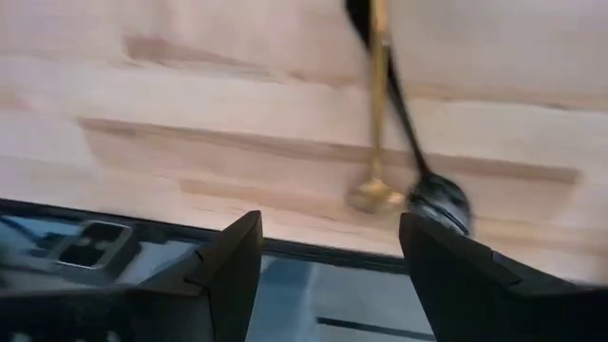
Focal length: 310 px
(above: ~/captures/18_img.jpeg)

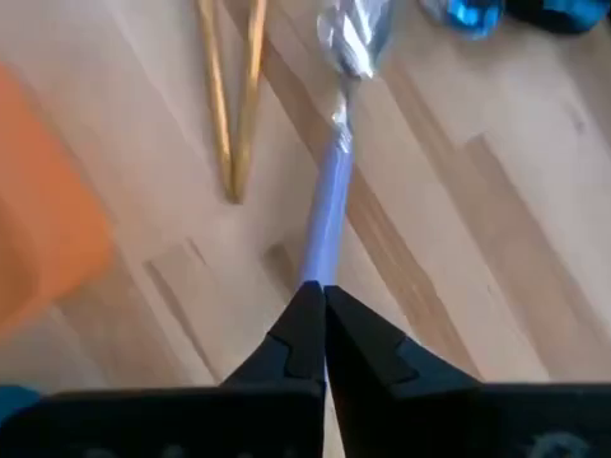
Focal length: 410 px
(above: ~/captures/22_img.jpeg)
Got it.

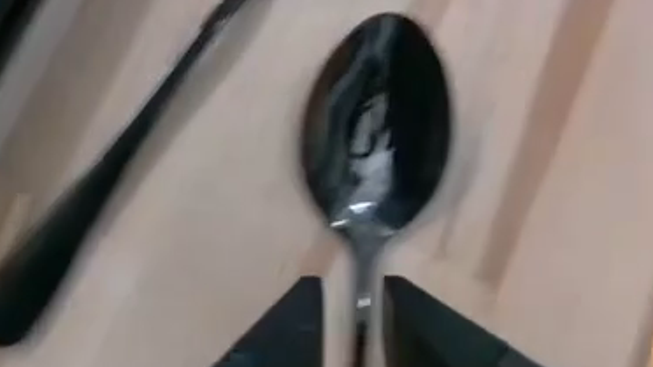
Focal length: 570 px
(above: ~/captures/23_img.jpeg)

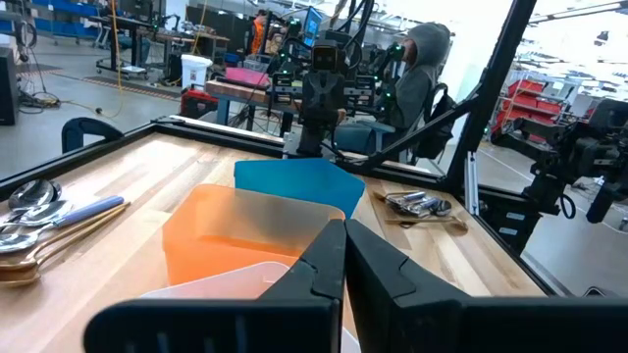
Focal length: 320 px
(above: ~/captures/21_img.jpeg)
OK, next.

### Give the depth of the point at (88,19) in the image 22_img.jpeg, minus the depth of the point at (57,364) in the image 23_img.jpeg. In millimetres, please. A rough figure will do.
53 mm

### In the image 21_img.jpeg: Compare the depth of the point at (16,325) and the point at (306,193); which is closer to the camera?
the point at (16,325)

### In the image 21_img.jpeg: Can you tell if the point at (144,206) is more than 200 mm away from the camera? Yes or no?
yes

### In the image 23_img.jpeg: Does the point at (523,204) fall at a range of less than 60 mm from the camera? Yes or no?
no

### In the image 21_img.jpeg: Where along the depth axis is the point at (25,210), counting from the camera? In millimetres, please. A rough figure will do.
369 mm

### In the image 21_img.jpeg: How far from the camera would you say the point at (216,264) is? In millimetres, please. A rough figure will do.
314 mm

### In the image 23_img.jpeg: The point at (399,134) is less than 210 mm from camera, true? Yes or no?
yes

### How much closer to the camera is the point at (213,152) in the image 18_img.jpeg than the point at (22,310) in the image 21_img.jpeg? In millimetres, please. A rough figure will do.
40 mm

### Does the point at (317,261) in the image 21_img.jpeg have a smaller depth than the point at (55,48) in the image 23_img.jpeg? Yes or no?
yes

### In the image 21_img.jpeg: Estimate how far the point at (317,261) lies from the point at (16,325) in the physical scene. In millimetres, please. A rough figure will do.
307 mm

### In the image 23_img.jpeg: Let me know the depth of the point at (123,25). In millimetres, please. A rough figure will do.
139 mm

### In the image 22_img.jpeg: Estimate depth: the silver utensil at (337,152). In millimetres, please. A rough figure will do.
185 mm

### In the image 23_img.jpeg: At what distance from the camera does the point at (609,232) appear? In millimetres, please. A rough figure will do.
154 mm

